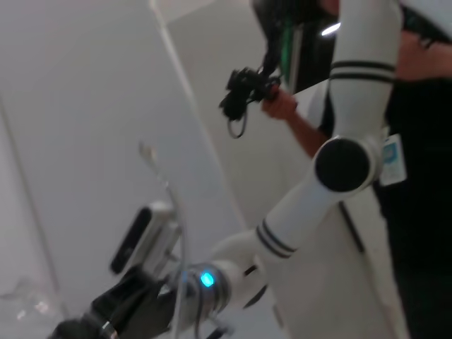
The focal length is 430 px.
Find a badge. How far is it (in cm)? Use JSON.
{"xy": [394, 158], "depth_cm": 96.9}
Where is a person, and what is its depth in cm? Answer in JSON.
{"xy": [423, 183], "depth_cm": 92.4}
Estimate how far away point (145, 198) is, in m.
0.865
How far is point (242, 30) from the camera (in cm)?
202.5
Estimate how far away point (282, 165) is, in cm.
194.8
